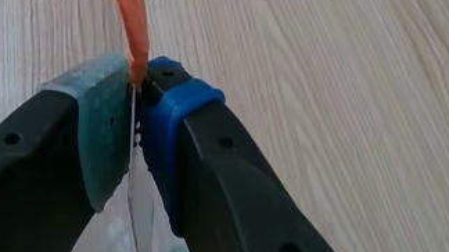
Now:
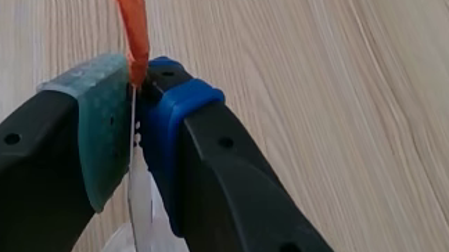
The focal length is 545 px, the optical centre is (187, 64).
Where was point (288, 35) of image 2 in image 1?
out of view
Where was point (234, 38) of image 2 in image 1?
out of view
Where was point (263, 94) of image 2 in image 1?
[274, 29]
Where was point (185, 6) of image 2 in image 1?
out of view
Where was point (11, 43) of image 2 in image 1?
out of view
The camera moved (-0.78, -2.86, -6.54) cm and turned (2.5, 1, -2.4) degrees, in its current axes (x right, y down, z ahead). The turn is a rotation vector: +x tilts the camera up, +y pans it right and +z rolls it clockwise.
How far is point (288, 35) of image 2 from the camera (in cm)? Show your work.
Match in image 1: out of view, so can't triangulate
Estimated depth ≈ 44.8 cm
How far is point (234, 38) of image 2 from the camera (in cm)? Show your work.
Match in image 1: out of view, so can't triangulate
Estimated depth ≈ 44.9 cm
